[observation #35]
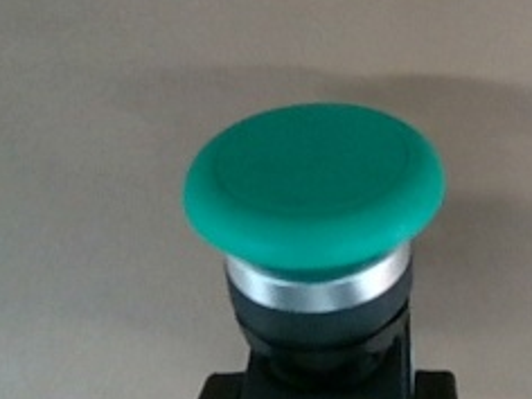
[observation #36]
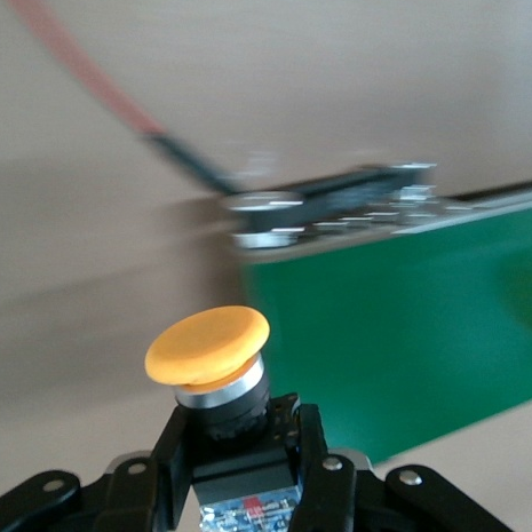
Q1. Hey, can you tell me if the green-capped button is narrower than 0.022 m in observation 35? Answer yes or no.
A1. No.

